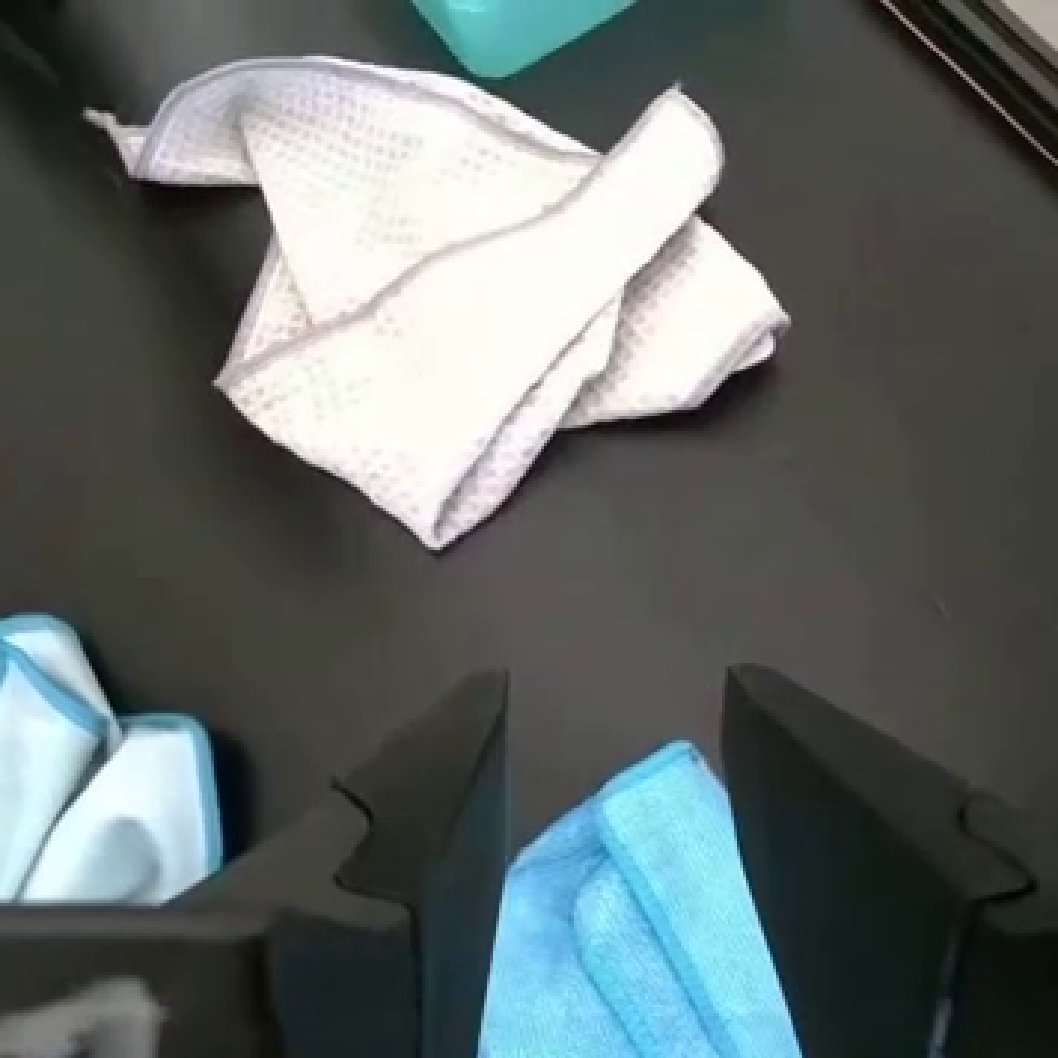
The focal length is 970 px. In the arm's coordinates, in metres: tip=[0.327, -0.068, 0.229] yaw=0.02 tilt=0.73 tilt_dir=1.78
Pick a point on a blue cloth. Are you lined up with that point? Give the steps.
Blue cloth: pixel (625, 890)
Where the gripper would land if lowered straight down: (662, 826)
Offset right in the image ≈ -0.012 m
Offset up in the image ≈ -0.019 m
Image right, in the arm's axes = (cos(yaw), sin(yaw)) = (cos(0.02), sin(0.02)) = (1.000, 0.020)
Image up, in the arm's axes = (-sin(yaw), cos(yaw)) = (-0.020, 1.000)
Move = offset right × image right + offset up × image up = -0.012 × (1.000, 0.020) + (-0.019) × (-0.020, 1.000) = (-0.012, -0.019) m
Goal = tip + move = (0.327, -0.068) + (-0.012, -0.019) = (0.315, -0.087) m
Distance to move = √((-0.012)² + (-0.019)²) = 0.022 m
Lined up (within 0.02 m)? 0.022 ≥ 0.02, so no
